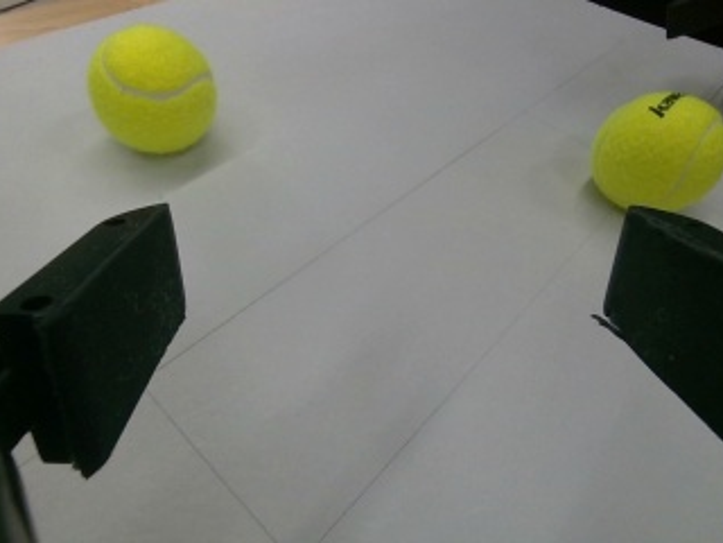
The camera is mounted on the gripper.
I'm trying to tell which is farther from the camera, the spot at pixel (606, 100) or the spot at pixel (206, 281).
spot at pixel (606, 100)
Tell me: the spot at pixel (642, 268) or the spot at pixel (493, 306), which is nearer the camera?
spot at pixel (642, 268)
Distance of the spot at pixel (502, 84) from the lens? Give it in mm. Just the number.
380
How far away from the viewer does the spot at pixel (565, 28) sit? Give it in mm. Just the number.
466
